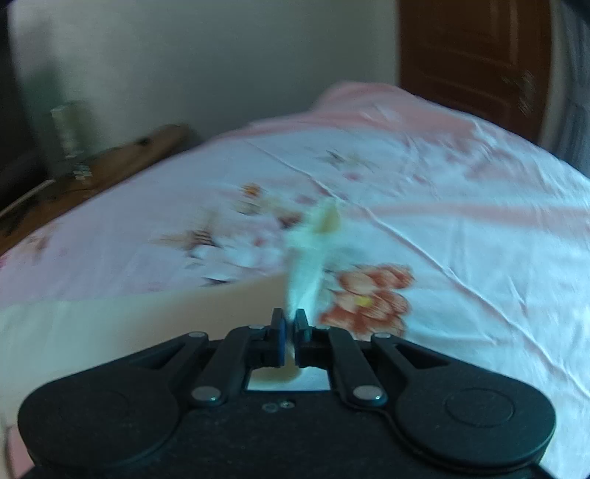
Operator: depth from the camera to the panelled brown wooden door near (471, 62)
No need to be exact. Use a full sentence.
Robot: The panelled brown wooden door near (471, 62) lies at roughly 0.80 metres from the camera.
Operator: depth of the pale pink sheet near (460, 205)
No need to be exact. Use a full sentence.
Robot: The pale pink sheet near (460, 205) lies at roughly 0.25 metres from the camera.
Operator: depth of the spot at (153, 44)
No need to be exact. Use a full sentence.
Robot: The spot at (153, 44) lies at roughly 0.73 metres from the camera.
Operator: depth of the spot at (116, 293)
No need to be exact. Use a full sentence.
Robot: The spot at (116, 293) lies at roughly 0.22 metres from the camera.
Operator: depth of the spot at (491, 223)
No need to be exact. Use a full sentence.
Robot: The spot at (491, 223) lies at roughly 0.23 metres from the camera.
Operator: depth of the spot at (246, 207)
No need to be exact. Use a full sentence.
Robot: The spot at (246, 207) lies at roughly 0.30 metres from the camera.
